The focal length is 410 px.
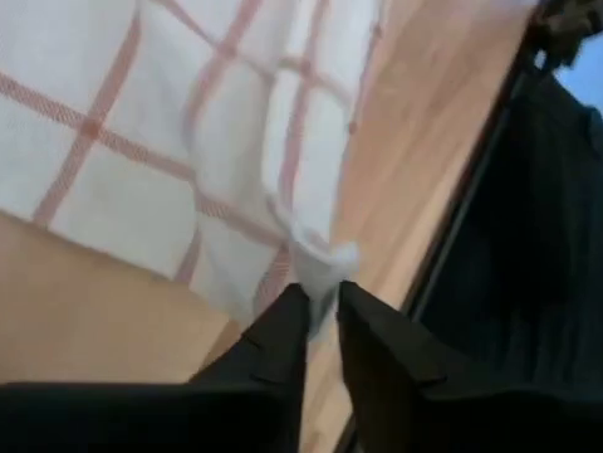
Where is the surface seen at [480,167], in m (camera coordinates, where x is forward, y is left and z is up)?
(0.313, -0.132, 0.043)

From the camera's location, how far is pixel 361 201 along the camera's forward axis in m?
0.24

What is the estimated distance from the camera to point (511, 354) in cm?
58.3

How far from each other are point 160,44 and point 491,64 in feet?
0.86

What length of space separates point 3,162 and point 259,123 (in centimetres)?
10.5

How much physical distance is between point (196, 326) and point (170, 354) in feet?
0.05

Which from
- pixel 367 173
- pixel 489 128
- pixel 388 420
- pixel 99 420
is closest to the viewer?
pixel 99 420

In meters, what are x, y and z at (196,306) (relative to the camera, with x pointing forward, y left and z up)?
(0.180, 0.048, -0.036)

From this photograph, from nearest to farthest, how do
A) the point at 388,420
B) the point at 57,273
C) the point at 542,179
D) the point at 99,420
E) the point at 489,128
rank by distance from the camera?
the point at 99,420, the point at 388,420, the point at 57,273, the point at 489,128, the point at 542,179

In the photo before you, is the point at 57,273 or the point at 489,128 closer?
the point at 57,273

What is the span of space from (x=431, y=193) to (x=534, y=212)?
0.43 meters

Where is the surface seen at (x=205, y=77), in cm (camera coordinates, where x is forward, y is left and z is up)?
(17.9, 4.3, 6.6)

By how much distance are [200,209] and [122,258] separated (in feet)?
0.13

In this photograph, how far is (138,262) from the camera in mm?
166

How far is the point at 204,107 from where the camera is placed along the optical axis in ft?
0.58

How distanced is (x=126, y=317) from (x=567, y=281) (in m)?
0.65

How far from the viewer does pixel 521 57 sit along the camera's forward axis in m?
0.34

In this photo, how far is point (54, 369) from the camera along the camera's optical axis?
0.480 ft

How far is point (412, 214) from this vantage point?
269 mm

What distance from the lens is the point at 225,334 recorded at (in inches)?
7.42

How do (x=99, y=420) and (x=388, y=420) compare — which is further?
(x=388, y=420)

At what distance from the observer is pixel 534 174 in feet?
2.03
